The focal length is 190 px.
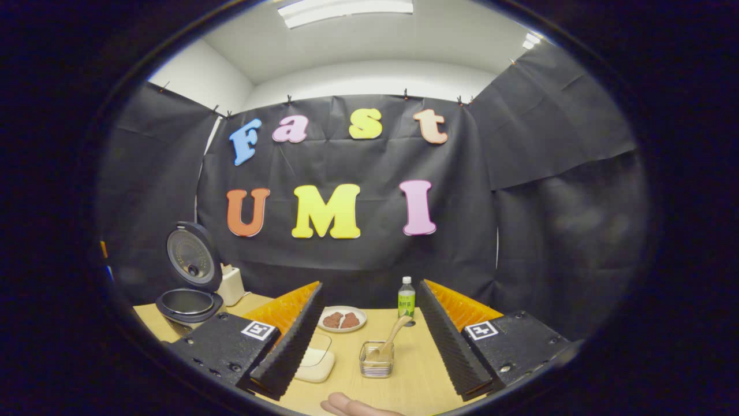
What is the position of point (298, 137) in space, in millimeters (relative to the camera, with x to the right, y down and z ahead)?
(-424, -484, 948)

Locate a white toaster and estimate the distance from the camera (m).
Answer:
(232, 284), 0.586 m

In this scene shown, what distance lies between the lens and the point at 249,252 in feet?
2.733

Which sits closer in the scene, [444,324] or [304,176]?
[444,324]

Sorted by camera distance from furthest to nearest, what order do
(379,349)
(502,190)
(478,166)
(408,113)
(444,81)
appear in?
1. (444,81)
2. (408,113)
3. (478,166)
4. (502,190)
5. (379,349)

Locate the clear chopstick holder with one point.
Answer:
(376, 358)

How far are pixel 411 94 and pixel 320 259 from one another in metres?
1.306

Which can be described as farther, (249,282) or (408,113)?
(408,113)

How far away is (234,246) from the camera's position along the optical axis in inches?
32.60

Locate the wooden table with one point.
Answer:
(404, 381)

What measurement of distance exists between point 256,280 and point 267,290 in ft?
0.289

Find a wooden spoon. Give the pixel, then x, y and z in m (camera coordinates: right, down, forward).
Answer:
(392, 335), at (0.052, 0.334, 0.347)

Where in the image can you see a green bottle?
(406, 296)

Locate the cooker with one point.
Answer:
(187,303)

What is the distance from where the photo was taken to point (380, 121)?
0.983 metres

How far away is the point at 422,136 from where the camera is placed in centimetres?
95.5

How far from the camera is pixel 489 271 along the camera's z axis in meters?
0.802

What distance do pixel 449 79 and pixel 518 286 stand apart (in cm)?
186.9

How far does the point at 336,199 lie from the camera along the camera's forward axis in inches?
36.29

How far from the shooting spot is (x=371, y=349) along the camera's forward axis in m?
0.320

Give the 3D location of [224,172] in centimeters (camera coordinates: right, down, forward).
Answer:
(-93.3, -28.0, 89.0)

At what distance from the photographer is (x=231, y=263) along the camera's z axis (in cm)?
80.5
